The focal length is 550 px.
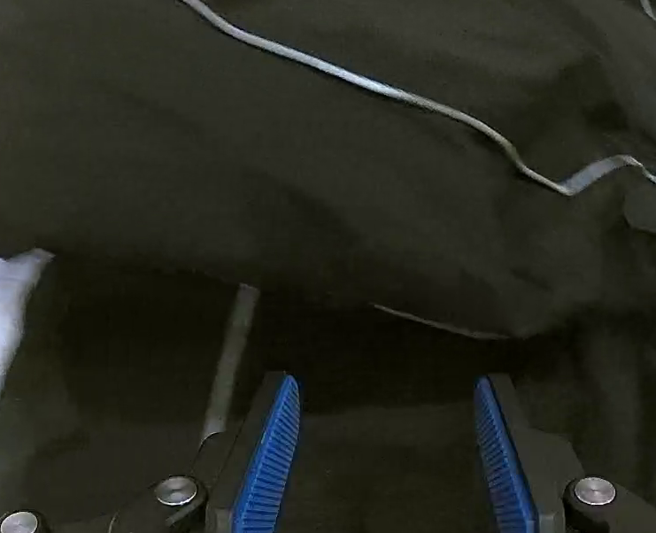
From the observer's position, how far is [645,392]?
9.12 inches

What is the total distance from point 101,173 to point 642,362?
0.254 meters

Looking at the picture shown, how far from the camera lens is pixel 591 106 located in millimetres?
262

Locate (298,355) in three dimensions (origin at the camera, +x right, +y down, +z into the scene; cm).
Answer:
(-1.1, 3.4, 20.3)

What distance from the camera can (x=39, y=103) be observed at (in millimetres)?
158

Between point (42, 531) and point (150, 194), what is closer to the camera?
point (42, 531)

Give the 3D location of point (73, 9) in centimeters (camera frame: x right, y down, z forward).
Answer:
(-9.6, -9.1, 16.6)

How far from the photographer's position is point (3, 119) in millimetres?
153

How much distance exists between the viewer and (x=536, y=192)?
0.771 feet

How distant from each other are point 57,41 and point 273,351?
0.454 feet

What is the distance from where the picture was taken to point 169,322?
0.192 metres

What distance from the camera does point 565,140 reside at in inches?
9.83

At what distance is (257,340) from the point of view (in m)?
0.199

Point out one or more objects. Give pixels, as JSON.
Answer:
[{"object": "black hooded jacket", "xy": [313, 81]}]

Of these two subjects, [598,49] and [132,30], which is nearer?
[132,30]

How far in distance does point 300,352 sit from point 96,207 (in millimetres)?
91

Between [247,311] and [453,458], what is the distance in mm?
100

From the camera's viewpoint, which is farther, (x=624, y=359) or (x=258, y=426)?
(x=624, y=359)
